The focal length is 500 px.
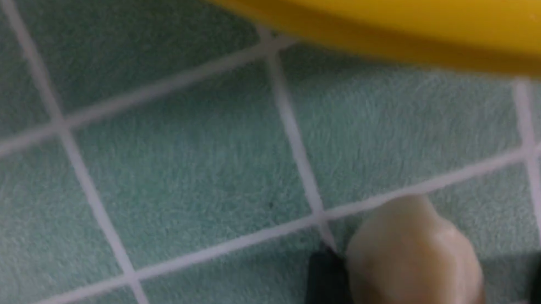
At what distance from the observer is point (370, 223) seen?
0.115m

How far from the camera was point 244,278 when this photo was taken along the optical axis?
0.411ft

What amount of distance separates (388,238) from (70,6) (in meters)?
0.087

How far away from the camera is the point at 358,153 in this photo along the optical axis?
0.389ft

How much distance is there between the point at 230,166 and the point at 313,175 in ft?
0.066

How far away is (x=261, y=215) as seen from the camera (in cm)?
12.2

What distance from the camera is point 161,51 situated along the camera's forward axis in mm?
112

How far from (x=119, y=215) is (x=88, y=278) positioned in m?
0.019

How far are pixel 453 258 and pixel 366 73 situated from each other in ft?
0.145

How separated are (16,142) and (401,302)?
0.314ft

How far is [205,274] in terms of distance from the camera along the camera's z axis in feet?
0.410

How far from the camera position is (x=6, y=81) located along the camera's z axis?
0.371 feet

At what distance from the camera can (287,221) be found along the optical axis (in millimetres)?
122

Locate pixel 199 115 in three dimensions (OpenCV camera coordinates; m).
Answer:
(-0.017, -0.009, 0.116)

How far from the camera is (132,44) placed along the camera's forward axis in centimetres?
11.2

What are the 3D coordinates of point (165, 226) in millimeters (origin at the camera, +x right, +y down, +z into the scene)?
(-26, 19, 122)

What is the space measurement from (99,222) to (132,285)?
0.72 inches

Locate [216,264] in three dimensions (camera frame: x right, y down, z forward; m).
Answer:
(-0.014, 0.029, 0.124)
